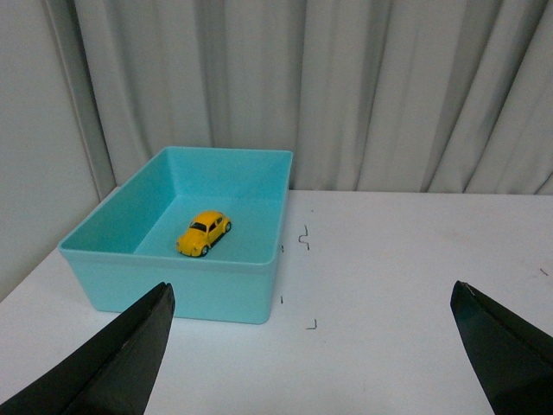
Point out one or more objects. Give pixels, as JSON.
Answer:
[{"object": "bin", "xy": [177, 288]}]

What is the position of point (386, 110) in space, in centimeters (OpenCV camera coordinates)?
(18.5, -17.1, 57.5)

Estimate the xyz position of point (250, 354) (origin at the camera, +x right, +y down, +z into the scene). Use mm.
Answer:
(-28, 155, 375)

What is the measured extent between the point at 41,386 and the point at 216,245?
1.559 feet

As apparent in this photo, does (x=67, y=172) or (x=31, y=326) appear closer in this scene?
(x=31, y=326)

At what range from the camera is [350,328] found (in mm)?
406

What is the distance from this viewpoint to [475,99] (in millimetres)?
562

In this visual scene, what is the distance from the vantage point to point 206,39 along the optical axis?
539 mm

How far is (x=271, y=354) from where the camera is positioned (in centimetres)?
37.6

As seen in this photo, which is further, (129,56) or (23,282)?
(129,56)

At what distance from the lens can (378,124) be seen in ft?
1.930

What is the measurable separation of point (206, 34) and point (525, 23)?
0.482 metres

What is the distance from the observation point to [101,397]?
0.067 m

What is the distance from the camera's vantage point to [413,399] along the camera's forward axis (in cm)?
33.6

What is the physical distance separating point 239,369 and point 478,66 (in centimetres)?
56.9

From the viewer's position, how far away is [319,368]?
36.3 centimetres

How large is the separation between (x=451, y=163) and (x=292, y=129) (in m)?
0.300
